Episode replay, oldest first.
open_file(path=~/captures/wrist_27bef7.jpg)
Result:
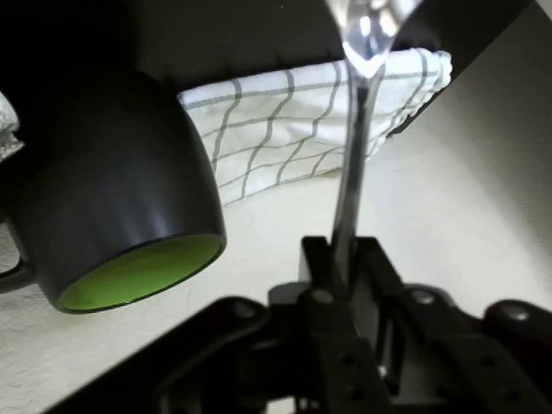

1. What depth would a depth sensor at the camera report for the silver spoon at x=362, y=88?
148 mm
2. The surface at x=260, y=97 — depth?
360 mm
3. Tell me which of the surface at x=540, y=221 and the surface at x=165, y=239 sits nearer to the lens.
The surface at x=165, y=239
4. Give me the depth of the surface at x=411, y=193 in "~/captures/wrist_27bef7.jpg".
570 mm
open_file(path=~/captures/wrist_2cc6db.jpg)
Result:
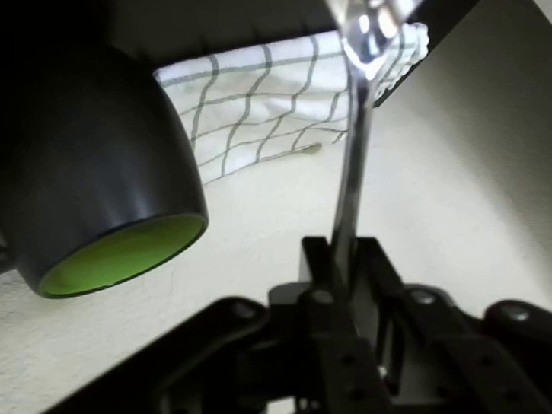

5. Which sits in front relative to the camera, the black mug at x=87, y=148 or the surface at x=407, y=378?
The surface at x=407, y=378
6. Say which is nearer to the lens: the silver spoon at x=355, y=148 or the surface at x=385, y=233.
The silver spoon at x=355, y=148
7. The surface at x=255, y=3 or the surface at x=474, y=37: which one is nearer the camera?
The surface at x=255, y=3
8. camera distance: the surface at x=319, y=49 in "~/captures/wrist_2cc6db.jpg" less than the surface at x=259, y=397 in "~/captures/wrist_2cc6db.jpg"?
No
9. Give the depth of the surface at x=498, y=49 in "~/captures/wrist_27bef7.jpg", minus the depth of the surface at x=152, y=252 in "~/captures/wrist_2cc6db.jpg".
387 mm
